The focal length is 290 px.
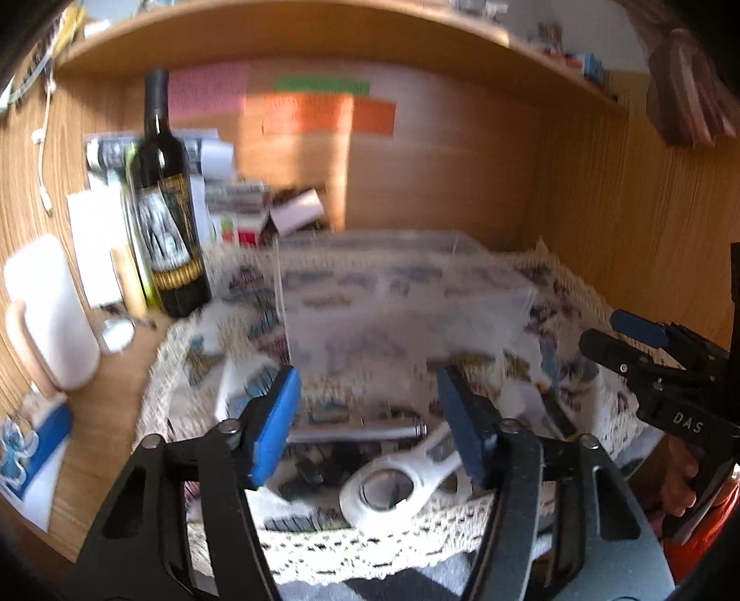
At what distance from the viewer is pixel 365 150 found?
1.370 feet

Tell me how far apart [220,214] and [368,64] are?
323 mm

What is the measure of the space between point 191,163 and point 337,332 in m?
0.271

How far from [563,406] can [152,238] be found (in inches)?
18.24

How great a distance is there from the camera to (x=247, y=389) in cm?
22.1

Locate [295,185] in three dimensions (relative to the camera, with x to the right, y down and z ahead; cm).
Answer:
(-12.1, -18.8, 42.3)

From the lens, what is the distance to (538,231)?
0.504m

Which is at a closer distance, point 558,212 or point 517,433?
point 517,433

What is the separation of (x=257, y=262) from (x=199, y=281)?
8.8 cm

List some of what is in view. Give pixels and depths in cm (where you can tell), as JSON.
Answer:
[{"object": "butterfly-print cloth", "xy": [564, 333], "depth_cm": 33.8}, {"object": "white bottle", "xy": [50, 315]}, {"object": "clear plastic box", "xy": [397, 296]}, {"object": "dark wine bottle", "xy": [169, 217], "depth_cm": 23.0}]

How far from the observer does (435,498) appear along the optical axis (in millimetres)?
158

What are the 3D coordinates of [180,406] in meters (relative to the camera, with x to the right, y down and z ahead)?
(-0.159, 0.088, 0.186)

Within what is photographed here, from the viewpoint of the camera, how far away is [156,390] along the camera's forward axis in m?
0.195

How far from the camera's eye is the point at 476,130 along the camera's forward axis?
1.401 feet

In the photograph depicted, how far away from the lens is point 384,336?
0.239 m

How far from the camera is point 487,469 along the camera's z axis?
6.2 cm

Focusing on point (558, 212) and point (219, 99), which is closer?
point (219, 99)

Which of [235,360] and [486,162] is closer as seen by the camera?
[235,360]
